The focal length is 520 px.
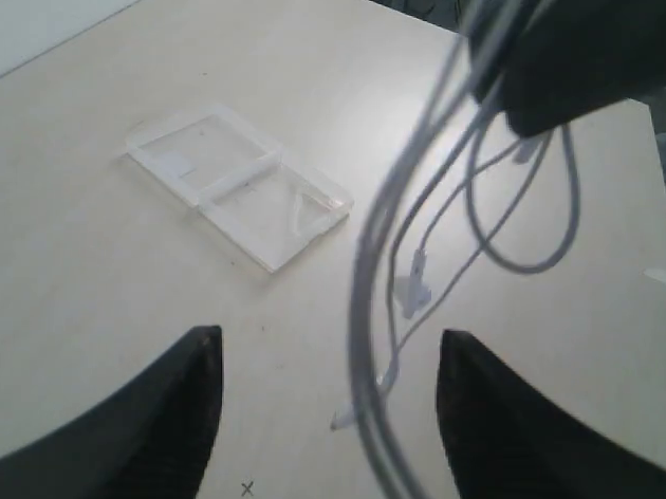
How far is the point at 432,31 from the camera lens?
2.547 ft

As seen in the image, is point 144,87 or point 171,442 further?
point 144,87

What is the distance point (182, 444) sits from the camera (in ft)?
0.305

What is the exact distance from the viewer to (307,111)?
56.9 cm

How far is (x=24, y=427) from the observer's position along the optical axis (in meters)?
0.306

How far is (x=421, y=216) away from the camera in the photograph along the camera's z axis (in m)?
0.496

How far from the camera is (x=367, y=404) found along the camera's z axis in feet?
1.174

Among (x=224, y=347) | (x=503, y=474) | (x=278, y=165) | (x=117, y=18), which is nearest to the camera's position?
(x=503, y=474)

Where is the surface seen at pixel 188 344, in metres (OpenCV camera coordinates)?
(-0.029, 0.019, 0.105)

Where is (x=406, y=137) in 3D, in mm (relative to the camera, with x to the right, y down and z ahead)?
(82, -125, 577)

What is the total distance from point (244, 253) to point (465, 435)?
33.4 centimetres

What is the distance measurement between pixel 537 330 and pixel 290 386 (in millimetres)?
213

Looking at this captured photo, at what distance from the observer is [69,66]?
20.88 inches

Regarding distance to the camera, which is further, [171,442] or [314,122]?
[314,122]

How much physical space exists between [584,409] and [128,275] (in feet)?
1.144

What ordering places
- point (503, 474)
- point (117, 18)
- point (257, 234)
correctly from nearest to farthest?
point (503, 474) → point (257, 234) → point (117, 18)

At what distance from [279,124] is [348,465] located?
0.347 m

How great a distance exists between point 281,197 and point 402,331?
16.3 cm

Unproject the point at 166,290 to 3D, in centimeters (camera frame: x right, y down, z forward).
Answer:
(-12.2, 3.0, 38.3)

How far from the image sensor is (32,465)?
2.58 inches

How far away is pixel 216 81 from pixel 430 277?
1.057 feet

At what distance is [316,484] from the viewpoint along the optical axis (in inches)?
12.51
